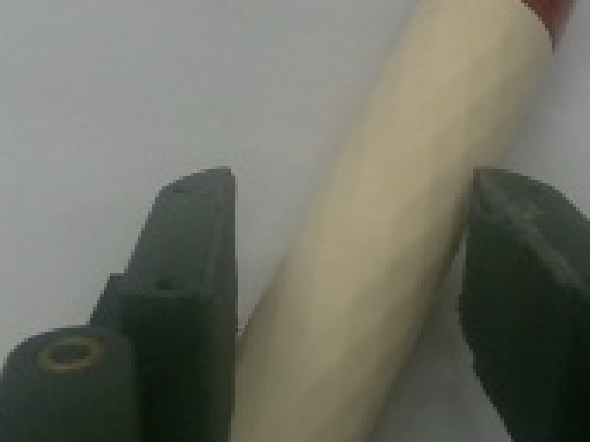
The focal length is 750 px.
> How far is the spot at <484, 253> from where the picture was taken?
9.0 centimeters
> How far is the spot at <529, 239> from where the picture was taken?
8.1 centimeters
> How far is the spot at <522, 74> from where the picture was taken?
10.6 centimeters
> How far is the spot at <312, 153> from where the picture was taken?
12.8 centimeters
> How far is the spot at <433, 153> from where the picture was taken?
9.9 centimeters
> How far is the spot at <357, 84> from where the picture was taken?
13.4 centimeters
